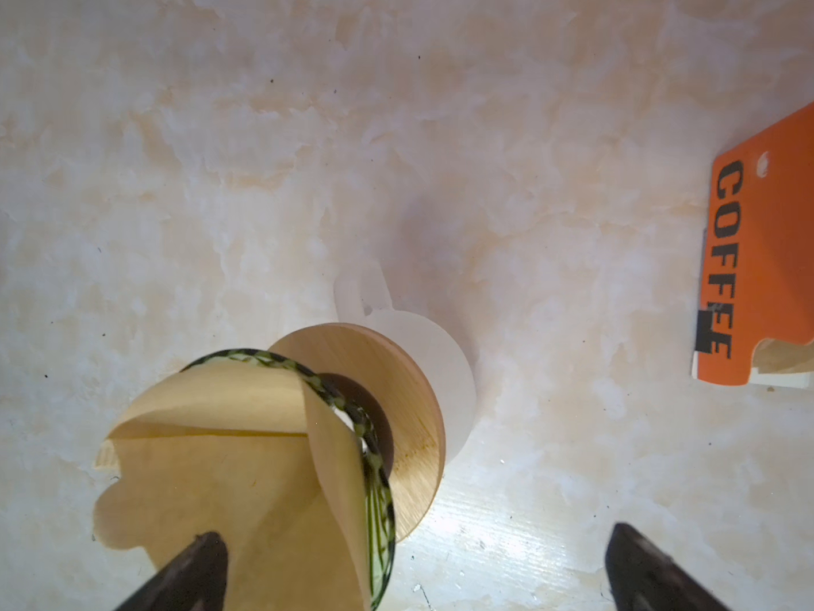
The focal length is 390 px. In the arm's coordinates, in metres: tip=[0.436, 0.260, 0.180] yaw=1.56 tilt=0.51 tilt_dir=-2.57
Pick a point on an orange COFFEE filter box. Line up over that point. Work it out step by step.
Orange COFFEE filter box: at (805, 239)
Going straight down, the gripper lands at: (485, 398)
Offset right in the image ≈ 0.122 m
Offset up in the image ≈ 0.077 m
Image right, in the arm's axes = (cos(yaw), sin(yaw)) = (cos(1.56), sin(1.56)) = (0.011, 1.000)
Image up, in the arm's axes = (-sin(yaw), cos(yaw)) = (-1.000, 0.011)
Move = offset right × image right + offset up × image up = 0.122 × (0.011, 1.000) + 0.077 × (-1.000, 0.011) = (-0.076, 0.123) m
Goal = tip + move = (0.436, 0.260) + (-0.076, 0.123) = (0.360, 0.383) m
Length of the move = √((-0.076)² + 0.123²) = 0.145 m
Already lined up (within 0.02 m)? 0.145 ≥ 0.02, so no
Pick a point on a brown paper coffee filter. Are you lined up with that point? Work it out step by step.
Brown paper coffee filter: at (237, 466)
Going straight down, the gripper lands at: (485, 398)
Offset right in the image ≈ -0.079 m
Offset up in the image ≈ -0.001 m
Image right, in the arm's axes = (cos(yaw), sin(yaw)) = (cos(1.56), sin(1.56)) = (0.011, 1.000)
Image up, in the arm's axes = (-sin(yaw), cos(yaw)) = (-1.000, 0.011)
Move = offset right × image right + offset up × image up = -0.079 × (0.011, 1.000) + (-0.001) × (-1.000, 0.011) = (0.000, -0.079) m
Goal = tip + move = (0.436, 0.260) + (0.000, -0.079) = (0.436, 0.181) m
Length of the move = √(0.000² + (-0.079)²) = 0.079 m
Lined up (within 0.02 m)? 0.079 ≥ 0.02, so no
